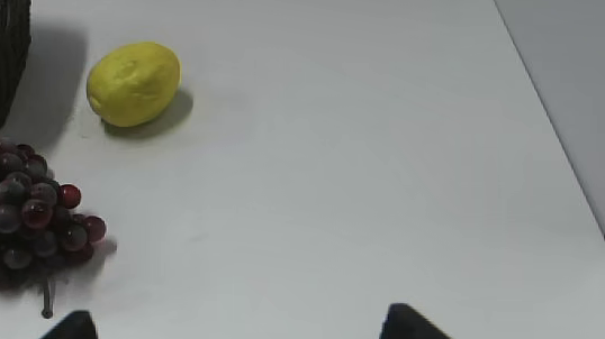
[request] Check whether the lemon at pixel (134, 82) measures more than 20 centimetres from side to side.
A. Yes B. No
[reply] B. No
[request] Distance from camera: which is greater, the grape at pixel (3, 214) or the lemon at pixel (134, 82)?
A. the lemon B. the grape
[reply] A. the lemon
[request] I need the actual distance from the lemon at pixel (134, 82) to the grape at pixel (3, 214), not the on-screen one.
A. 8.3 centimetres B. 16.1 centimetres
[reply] B. 16.1 centimetres
